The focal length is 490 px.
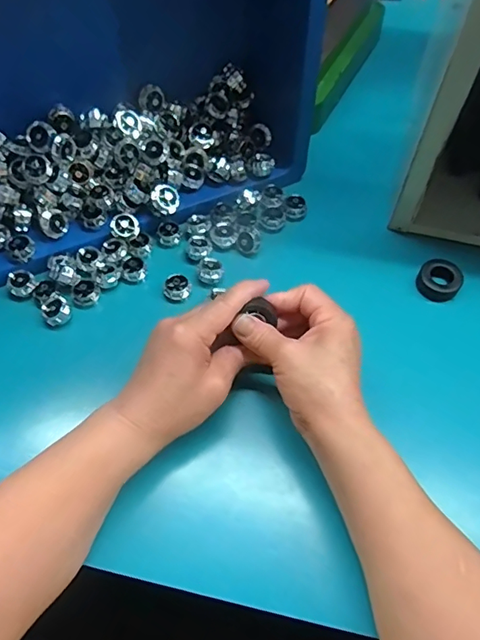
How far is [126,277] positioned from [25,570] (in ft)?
0.85

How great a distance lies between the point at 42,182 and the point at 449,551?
1.405 feet

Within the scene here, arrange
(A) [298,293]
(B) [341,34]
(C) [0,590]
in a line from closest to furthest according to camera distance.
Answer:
(C) [0,590] → (A) [298,293] → (B) [341,34]

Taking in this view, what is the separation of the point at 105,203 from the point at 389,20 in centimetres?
51.7

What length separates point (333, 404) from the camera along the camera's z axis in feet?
1.05

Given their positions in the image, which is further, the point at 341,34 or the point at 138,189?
the point at 341,34

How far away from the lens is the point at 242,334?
14.46 inches

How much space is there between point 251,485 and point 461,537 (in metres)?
0.14

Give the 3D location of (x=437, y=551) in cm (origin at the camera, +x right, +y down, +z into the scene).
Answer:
(11.3, 13.3, 27.4)

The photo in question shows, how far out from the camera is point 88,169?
18.58 inches

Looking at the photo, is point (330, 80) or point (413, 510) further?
point (330, 80)

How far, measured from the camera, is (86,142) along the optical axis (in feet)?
1.52

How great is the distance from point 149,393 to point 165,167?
0.25 meters

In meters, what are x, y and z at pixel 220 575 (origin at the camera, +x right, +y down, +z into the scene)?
(-0.014, 0.180, 0.331)

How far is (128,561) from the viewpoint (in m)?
0.33

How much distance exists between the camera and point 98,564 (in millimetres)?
325

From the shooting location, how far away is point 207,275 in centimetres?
45.6

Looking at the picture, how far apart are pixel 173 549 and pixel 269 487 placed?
0.271 ft

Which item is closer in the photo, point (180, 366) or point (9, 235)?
point (180, 366)

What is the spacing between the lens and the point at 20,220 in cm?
45.9

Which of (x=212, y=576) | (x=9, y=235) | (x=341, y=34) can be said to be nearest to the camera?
(x=212, y=576)

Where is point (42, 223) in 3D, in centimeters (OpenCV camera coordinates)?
(-18.1, -8.7, 45.5)

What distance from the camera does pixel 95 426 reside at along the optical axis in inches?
12.98
